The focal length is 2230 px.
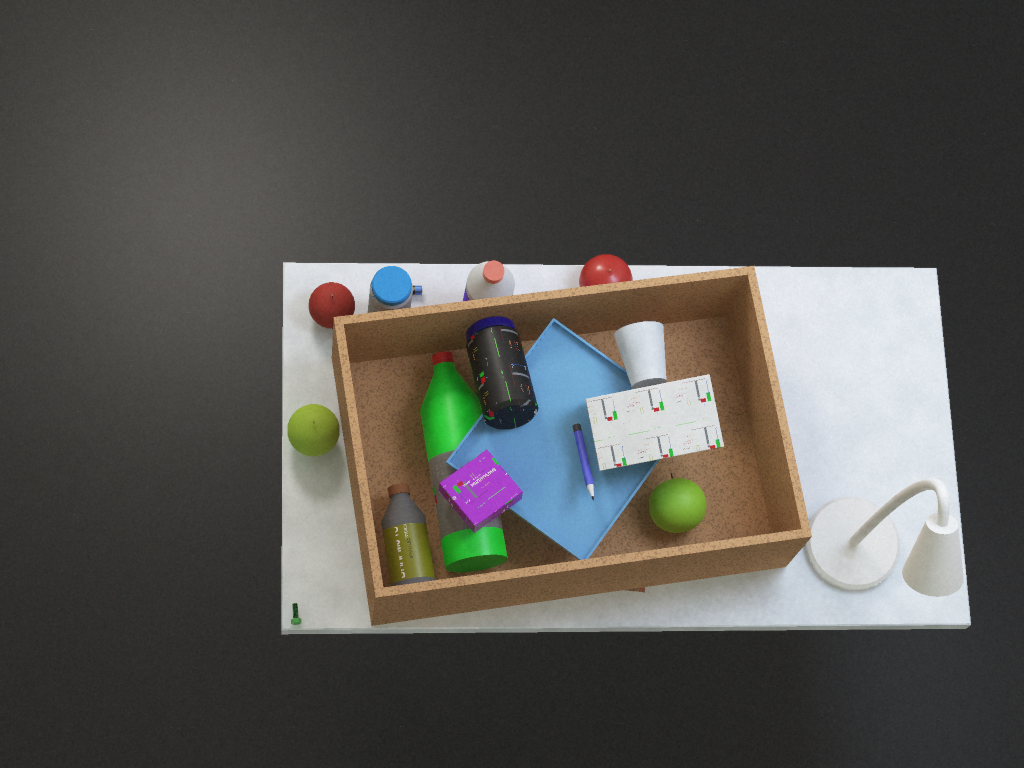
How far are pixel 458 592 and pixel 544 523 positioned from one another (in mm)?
172

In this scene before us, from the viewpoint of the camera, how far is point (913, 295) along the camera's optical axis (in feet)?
11.013

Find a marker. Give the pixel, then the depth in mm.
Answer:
(584, 458), 3087 mm

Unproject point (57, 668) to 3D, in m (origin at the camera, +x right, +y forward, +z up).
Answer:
(-0.757, 3.715, -0.474)

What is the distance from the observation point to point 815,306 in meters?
3.336

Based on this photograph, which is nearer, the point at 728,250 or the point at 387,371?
the point at 387,371

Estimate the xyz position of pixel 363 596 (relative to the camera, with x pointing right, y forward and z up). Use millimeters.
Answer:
(-208, 3129, -298)

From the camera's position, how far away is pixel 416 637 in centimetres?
378.9

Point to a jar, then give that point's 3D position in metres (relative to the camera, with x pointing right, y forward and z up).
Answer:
(500,373), at (-0.016, 3.079, 0.014)

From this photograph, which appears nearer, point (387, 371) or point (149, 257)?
point (387, 371)

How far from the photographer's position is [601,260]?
10.678 feet

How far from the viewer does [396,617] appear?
3.092m

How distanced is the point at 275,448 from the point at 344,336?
0.842m

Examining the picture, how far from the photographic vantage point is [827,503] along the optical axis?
126.85 inches

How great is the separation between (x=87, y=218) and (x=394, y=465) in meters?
1.065

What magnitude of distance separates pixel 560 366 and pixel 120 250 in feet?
3.743

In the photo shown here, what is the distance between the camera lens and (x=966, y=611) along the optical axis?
3204 millimetres

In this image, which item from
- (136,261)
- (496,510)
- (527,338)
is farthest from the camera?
(136,261)

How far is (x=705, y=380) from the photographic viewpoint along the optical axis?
10.003ft
